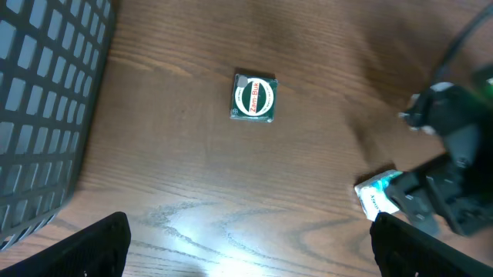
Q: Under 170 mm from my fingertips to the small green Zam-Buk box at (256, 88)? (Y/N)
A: N
